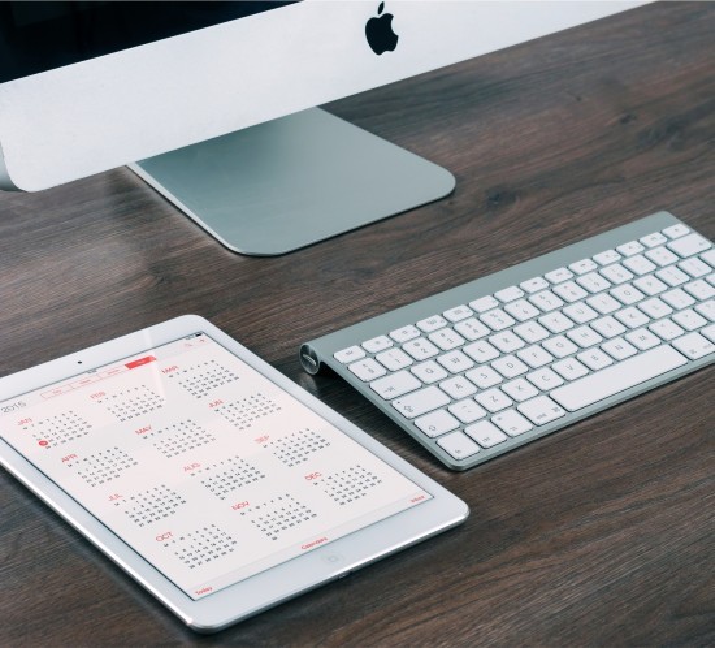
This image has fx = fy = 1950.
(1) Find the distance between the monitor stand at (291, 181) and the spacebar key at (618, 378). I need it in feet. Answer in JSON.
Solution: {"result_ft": 1.1}
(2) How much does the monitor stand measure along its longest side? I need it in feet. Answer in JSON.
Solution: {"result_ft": 0.7}
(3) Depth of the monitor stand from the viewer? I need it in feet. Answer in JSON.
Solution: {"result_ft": 4.5}
